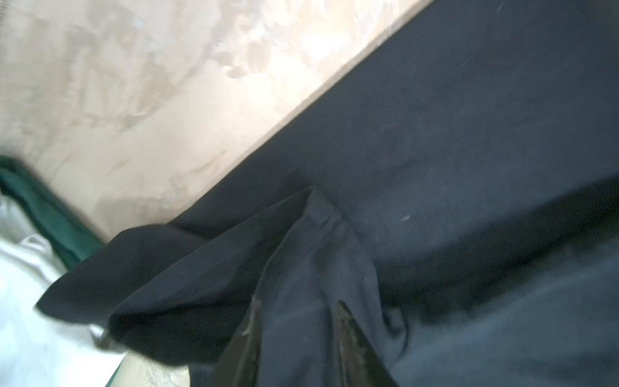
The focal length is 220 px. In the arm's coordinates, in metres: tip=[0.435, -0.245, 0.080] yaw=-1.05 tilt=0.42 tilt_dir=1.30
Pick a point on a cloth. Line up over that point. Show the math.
Cloth: pixel (417, 204)
Where the gripper would land: (324, 249)
Error right in the image ≈ 0.057 m
Error up in the image ≈ 0.034 m
Image right, in the arm's axes = (cos(yaw), sin(yaw)) = (cos(-1.05), sin(-1.05)) = (0.498, -0.867)
Image up, in the arm's axes = (-sin(yaw), cos(yaw)) = (0.867, 0.498)
Move = error right * image right + error up * image up = 0.057 * (0.498, -0.867) + 0.034 * (0.867, 0.498) = (0.058, -0.032) m
New position = tip + move = (0.435, -0.245) + (0.058, -0.032) = (0.493, -0.277) m
Distance to move = sqrt(0.058^2 + (-0.032)^2) = 0.066 m
Already lined up (within 0.02 m)? 0.066 >= 0.02, so no
